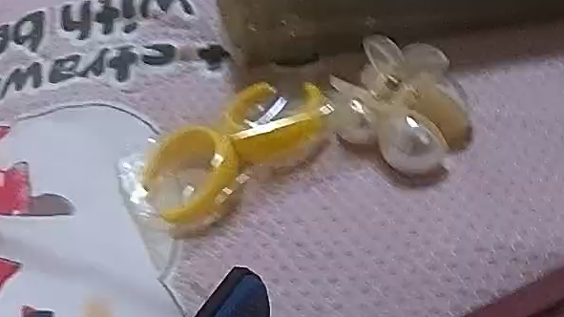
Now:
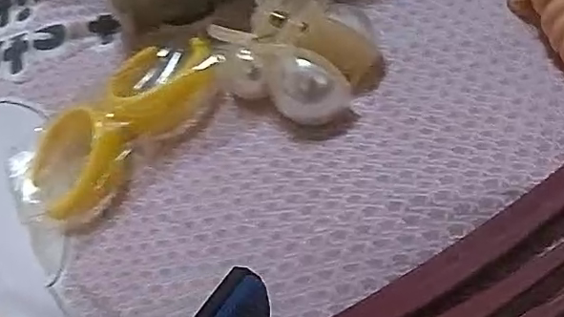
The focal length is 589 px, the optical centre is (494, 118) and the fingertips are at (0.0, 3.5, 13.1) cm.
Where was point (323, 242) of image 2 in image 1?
[420, 271]
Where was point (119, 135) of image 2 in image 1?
[238, 160]
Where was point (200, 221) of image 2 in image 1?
[311, 243]
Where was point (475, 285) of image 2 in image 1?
out of view
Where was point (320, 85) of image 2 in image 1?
[423, 143]
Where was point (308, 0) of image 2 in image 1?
[420, 70]
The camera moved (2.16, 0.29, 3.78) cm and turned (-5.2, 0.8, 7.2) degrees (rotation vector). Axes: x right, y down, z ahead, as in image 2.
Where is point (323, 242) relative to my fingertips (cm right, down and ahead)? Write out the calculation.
Same point in image 1: (420, 271)
Lens distortion: small
Without the rotation = (420, 271) rotated by (5.2, -0.8, -7.2) degrees = (429, 224)
Shift in x = 429 - 323 = 106 px
Pixels from centre = 429 - 494 = -65 px
Depth = (focal length * move right - pixels from centre * move ahead) / shift = (589 * 2.16 - (-65) * 3.78) / 106 = (1272.24 - (-245.7)) / 106 = 1517.94 / 106 = 14.3 cm
Right of the camera: about -4.4 cm
Down from the camera: about 3.1 cm
From the fingertips = (right, down, depth) - fingertips = (-4.4, 3.1, 14.3) - (0.0, 3.5, 13.1) = (-4.4, -0.4, 1.2) cm
Between the fingers? maybe
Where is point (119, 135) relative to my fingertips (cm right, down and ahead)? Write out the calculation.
Same point in image 1: (238, 160)
Lens distortion: too large to triangulate
Depth: about 14.3 cm
Right of the camera: about -10.7 cm
Down from the camera: about 0.5 cm
From the fingertips = (right, down, depth) - fingertips = (-10.7, 0.5, 14.3) - (0.0, 3.5, 13.1) = (-10.7, -3.0, 1.2) cm
Between the fingers? no
